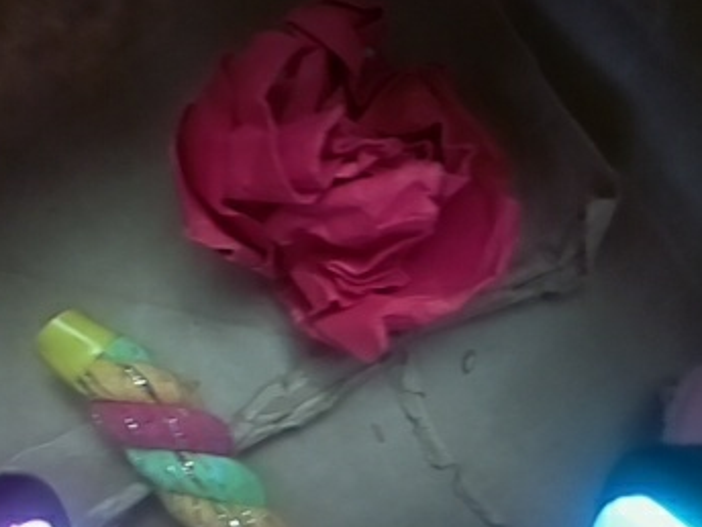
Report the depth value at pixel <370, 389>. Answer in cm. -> around 14.7 cm
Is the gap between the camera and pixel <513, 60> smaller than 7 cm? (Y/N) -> N
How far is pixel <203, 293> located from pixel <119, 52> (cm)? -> around 6.2 cm
